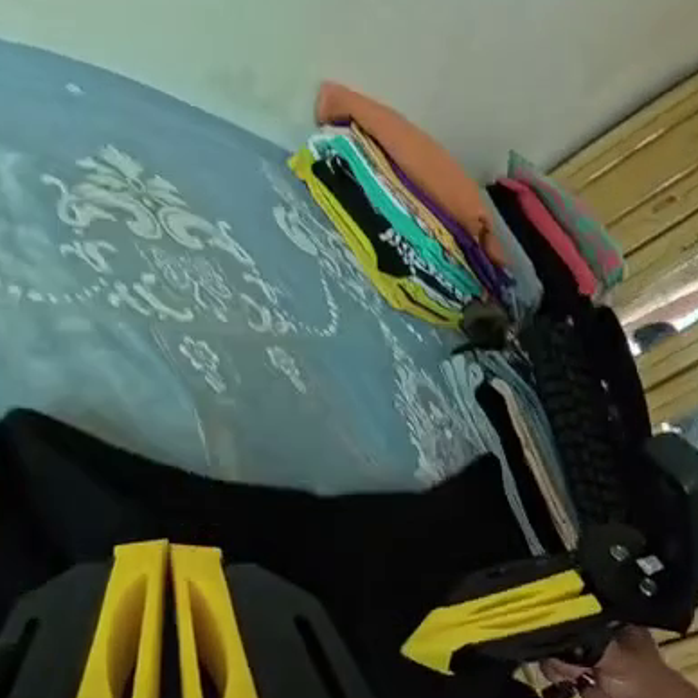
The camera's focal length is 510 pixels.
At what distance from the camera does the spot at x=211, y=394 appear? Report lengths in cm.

Approx. 49.7 cm

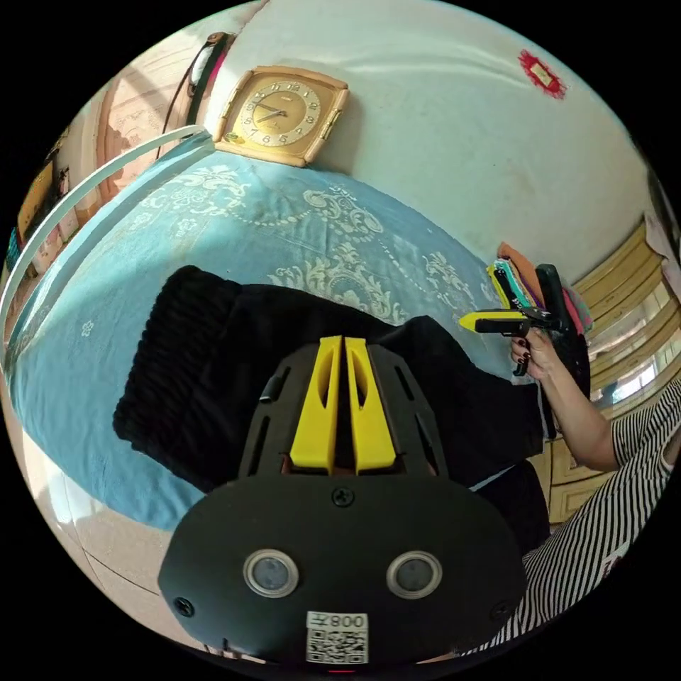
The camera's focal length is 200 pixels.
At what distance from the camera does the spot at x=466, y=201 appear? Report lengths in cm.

Approx. 86.5 cm

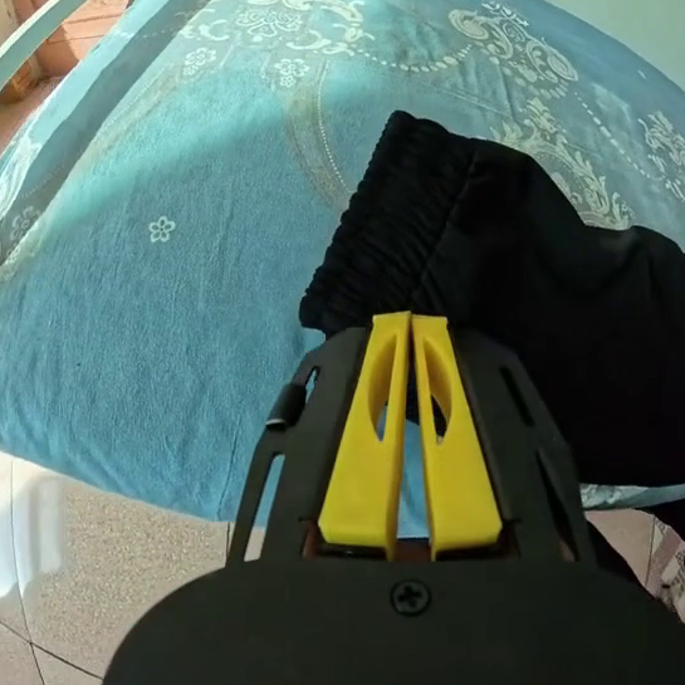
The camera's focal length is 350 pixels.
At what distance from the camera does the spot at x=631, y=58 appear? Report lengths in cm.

Approx. 61.0 cm

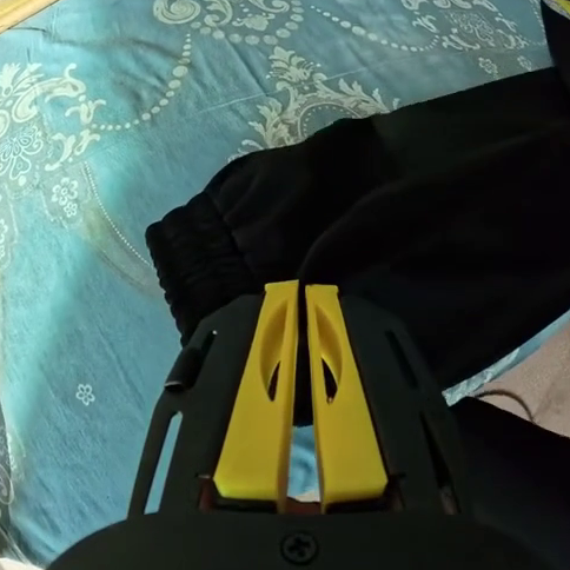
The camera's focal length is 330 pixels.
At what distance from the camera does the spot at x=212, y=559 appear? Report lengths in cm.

Approx. 4.4 cm

